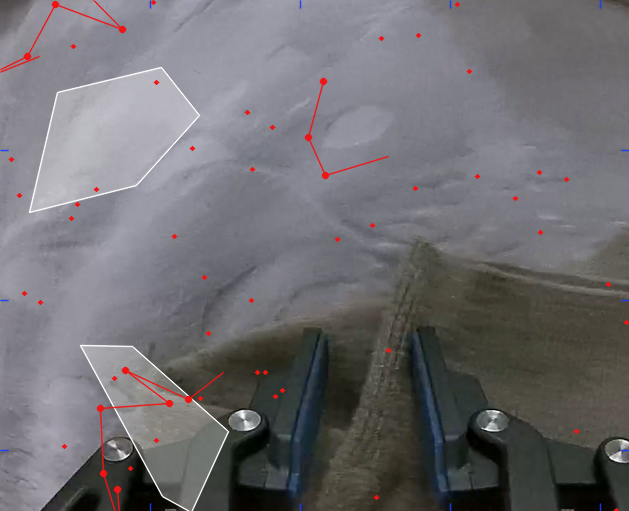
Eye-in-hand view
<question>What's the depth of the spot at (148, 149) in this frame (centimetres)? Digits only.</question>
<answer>15.1</answer>
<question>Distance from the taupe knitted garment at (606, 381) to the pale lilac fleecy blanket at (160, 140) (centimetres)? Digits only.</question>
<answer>18.0</answer>
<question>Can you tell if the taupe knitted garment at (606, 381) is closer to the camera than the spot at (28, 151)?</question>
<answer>Yes</answer>
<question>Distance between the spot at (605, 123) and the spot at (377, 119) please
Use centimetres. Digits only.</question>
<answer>10.6</answer>
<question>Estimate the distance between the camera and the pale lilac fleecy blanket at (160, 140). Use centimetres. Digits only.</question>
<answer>15.2</answer>
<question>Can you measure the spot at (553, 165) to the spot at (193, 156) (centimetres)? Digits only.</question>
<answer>13.9</answer>
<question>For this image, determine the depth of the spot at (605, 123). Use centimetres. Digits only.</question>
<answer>14.8</answer>
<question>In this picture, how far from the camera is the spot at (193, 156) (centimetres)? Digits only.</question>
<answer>15.0</answer>
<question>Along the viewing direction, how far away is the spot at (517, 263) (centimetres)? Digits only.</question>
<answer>13.5</answer>
